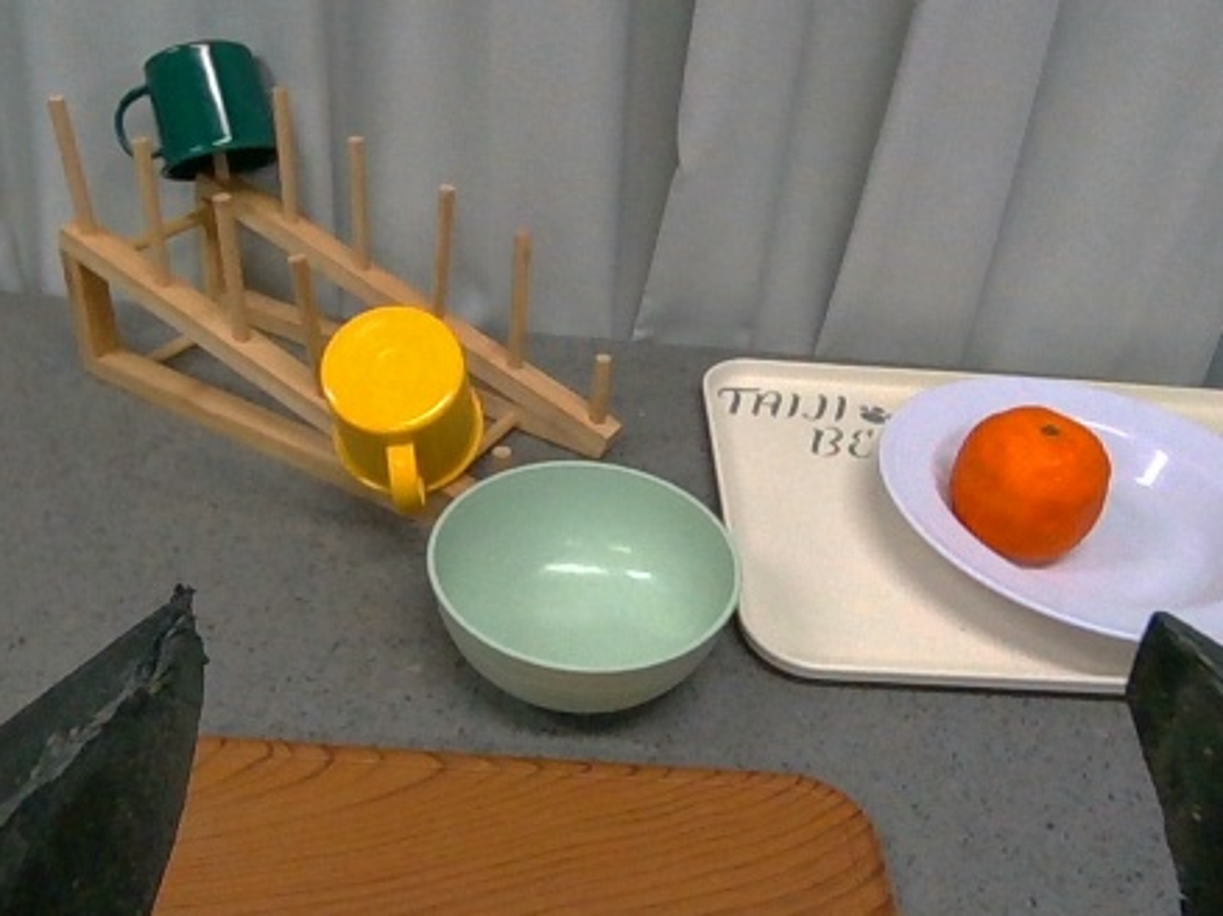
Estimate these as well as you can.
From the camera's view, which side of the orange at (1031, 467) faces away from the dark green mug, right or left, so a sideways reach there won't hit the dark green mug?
Right
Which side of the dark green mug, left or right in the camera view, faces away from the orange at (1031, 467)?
Left
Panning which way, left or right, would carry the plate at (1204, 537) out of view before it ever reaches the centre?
Left
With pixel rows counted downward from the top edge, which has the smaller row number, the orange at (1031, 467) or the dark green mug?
The dark green mug
